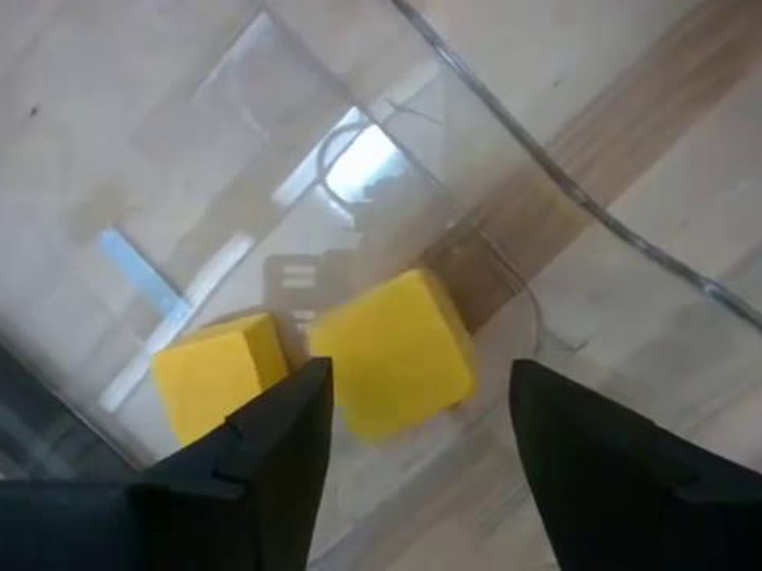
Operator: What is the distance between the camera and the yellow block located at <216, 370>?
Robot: In camera coordinates, the yellow block located at <216, 370> has a depth of 147 millimetres.
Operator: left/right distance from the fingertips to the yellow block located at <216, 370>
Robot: Lining my fingers up with the yellow block located at <216, 370> takes a sideways move of 56 millimetres to the left.
